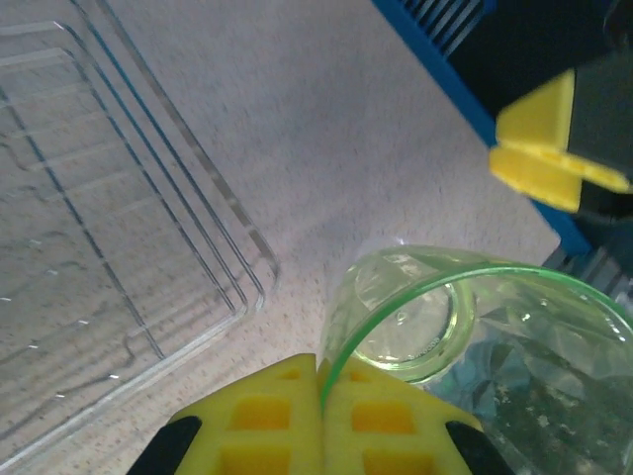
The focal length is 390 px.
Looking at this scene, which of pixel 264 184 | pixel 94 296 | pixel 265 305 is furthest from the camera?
pixel 264 184

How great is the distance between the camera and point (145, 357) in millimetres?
297

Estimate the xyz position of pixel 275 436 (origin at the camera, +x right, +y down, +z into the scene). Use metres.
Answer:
(-0.006, 0.031, 0.059)

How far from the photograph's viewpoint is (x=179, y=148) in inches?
14.61

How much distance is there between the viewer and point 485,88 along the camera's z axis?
572 mm

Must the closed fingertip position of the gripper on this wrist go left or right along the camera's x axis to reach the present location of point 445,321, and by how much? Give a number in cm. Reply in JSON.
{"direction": "right", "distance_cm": 4.5}

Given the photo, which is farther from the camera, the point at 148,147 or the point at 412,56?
the point at 412,56

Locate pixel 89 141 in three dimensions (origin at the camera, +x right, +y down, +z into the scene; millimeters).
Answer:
(-203, -86, 342)

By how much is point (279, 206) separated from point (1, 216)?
227mm

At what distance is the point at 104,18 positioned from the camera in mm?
393

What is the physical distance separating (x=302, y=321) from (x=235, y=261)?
3.20 inches

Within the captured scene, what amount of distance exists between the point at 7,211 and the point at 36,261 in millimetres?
48

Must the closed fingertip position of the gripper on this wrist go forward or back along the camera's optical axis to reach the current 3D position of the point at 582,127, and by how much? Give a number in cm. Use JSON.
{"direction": "forward", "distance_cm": 7.3}

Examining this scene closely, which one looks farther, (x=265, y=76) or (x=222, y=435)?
(x=265, y=76)

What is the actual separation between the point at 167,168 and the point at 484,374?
32.1 centimetres

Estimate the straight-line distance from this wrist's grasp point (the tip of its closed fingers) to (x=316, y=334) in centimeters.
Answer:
26.5

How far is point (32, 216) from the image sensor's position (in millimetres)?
304

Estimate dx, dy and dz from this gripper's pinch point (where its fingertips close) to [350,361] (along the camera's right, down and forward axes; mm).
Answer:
(6, -7, -8)

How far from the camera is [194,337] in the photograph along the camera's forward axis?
31.5 centimetres

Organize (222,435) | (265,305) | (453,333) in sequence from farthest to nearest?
1. (265,305)
2. (453,333)
3. (222,435)

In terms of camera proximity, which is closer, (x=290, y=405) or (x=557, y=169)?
(x=290, y=405)

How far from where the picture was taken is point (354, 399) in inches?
2.76

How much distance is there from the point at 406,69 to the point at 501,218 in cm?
24.3

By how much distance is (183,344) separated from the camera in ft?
1.017

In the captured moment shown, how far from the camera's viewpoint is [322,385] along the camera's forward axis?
2.92 inches

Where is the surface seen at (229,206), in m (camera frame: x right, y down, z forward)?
(-0.083, -0.029, 0.368)
